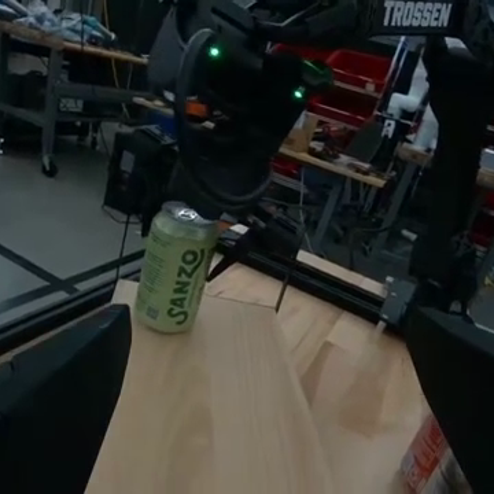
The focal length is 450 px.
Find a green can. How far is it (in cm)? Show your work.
Location: (173, 269)
Opposite edges: (144, 260), (205, 277)
Apparent size = sqrt((205 - 144)**2 + (277 - 260)**2) = 63 px
Physical size ~ 6.2 cm
Depth = focal length * physical size / apparent size = 450 * 6.2 / 63 = 44.3 cm
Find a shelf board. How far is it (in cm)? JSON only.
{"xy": [203, 398], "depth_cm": 38.7}
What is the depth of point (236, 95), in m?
0.341
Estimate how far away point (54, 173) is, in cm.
366.1
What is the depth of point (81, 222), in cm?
291.5
